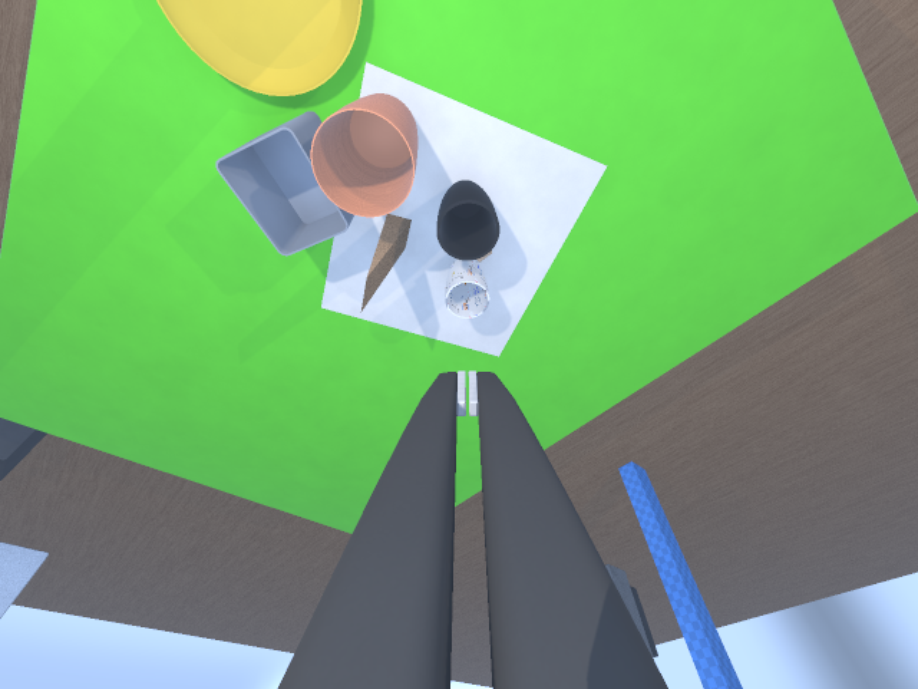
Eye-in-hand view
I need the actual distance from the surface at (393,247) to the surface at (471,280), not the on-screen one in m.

approximately 0.098 m

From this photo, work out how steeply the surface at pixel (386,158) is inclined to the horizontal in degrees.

approximately 0 degrees

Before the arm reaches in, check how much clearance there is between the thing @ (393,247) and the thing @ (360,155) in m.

approximately 0.049 m

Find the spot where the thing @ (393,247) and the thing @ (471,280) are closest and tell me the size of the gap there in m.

approximately 0.066 m

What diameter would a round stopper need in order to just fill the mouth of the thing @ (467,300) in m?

approximately 0.050 m

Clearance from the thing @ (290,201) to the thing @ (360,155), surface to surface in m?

approximately 0.016 m

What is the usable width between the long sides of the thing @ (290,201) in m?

approximately 0.085 m

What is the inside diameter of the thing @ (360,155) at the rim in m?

approximately 0.085 m

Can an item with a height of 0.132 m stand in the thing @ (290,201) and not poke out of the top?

no

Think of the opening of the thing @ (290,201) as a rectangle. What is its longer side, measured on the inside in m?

approximately 0.105 m

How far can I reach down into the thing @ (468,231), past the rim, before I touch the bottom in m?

approximately 0.095 m

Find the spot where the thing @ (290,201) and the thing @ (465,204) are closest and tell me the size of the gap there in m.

approximately 0.095 m

